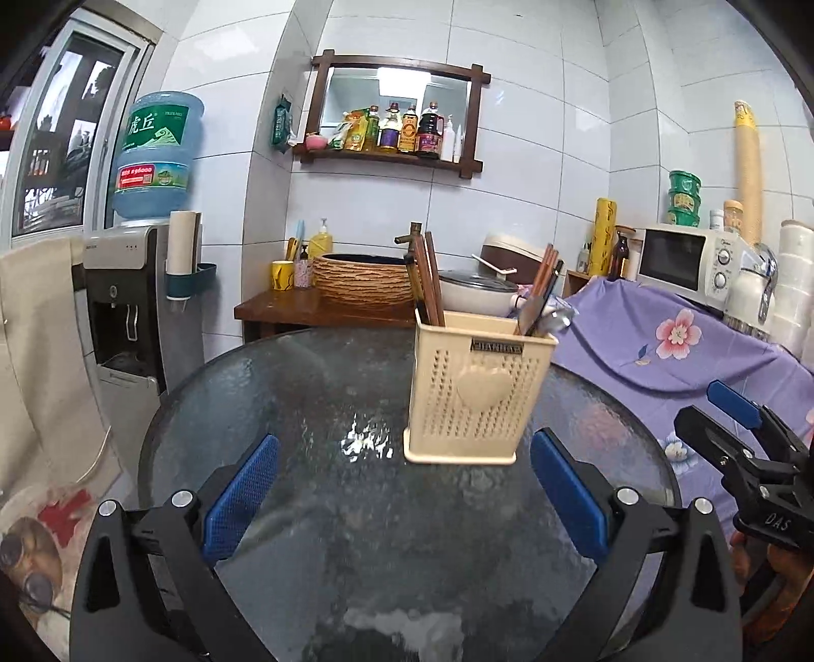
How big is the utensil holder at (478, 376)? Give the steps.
Real size ≈ 16.9 cm
Edge pixels: (472, 463), (488, 317)
Size in the image = √((488 - 472)² + (463 - 317)²) = 147 px
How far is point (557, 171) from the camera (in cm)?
116.2
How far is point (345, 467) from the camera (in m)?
0.309
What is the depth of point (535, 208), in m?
1.221
